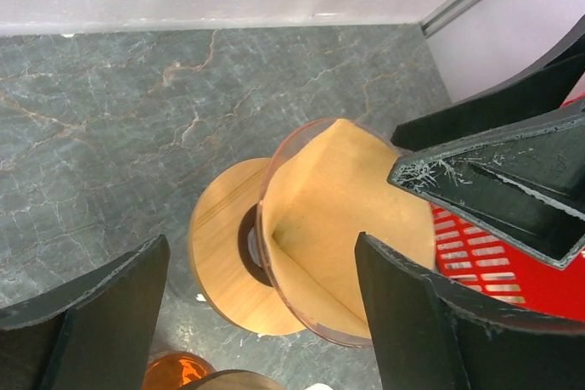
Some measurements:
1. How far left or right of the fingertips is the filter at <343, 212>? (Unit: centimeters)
4.7 centimeters right or so.
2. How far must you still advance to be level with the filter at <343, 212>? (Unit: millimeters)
About 50 millimeters along the axis.
